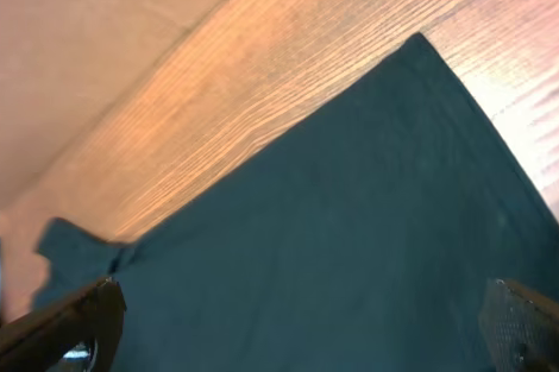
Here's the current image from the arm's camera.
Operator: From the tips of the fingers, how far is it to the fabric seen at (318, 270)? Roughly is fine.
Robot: 25 cm
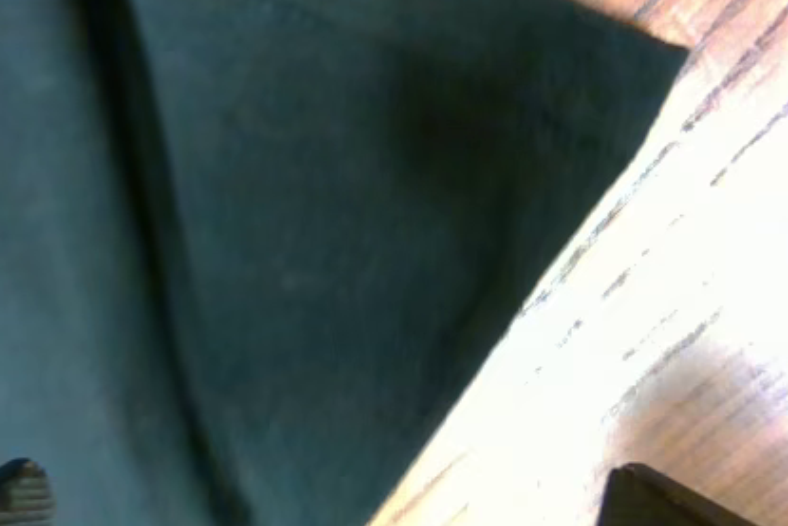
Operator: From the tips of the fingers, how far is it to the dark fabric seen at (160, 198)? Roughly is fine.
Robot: 7 cm
